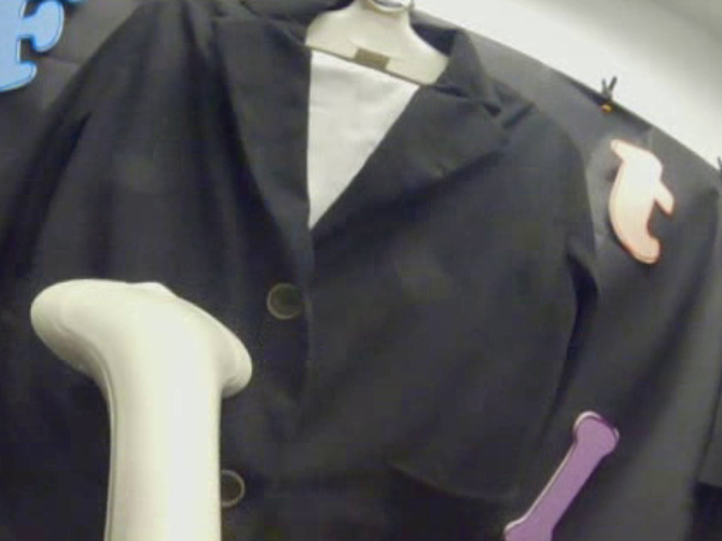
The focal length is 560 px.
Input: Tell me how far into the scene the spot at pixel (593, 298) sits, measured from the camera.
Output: 39.8 cm
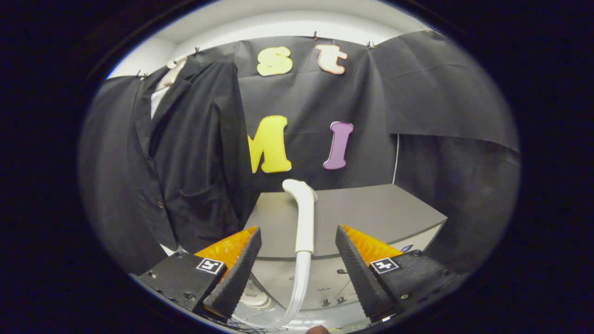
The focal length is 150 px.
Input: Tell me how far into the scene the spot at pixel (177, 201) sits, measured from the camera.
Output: 25.0 cm
